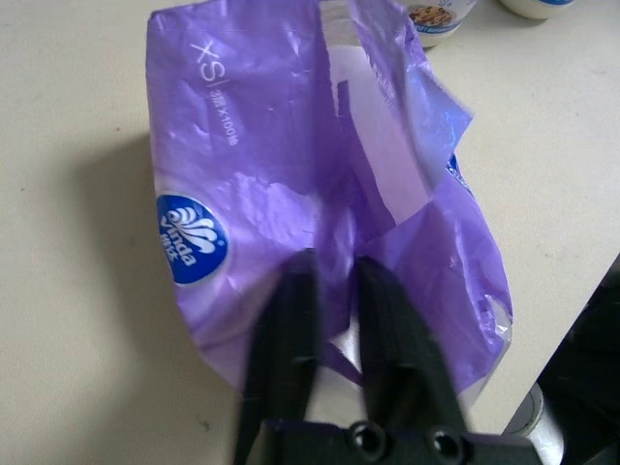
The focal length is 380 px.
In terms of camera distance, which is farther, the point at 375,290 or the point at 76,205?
the point at 76,205

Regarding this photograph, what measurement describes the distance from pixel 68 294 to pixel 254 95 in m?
0.105

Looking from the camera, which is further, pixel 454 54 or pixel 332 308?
pixel 454 54

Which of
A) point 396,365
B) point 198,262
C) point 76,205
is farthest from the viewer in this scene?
point 76,205

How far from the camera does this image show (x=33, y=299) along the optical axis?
146mm

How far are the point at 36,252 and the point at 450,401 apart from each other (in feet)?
0.514

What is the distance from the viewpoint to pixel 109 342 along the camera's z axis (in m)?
0.141

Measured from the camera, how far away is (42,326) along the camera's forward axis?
13.9 cm

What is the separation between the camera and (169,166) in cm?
10.3

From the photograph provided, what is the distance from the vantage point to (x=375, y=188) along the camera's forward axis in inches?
4.30

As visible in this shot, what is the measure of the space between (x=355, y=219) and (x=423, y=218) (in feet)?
0.065

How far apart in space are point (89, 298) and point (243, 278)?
0.080m

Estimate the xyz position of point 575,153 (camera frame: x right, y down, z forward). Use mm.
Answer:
(171, -52, 242)

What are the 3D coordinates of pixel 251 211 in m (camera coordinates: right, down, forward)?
(-0.016, -0.006, 0.108)

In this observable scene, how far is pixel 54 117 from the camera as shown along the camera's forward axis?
0.560ft

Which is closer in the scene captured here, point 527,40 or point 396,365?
point 396,365

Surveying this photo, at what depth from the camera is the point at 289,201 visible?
0.113m

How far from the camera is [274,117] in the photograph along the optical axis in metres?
0.113

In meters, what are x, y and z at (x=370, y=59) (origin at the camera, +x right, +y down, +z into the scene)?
(0.017, -0.049, 0.106)

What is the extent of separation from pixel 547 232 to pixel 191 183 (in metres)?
0.203

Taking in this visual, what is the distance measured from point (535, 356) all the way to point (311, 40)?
17.6cm

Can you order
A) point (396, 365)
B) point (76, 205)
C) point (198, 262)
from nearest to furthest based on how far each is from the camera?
point (396, 365) < point (198, 262) < point (76, 205)

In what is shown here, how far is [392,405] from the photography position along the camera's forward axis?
79 mm
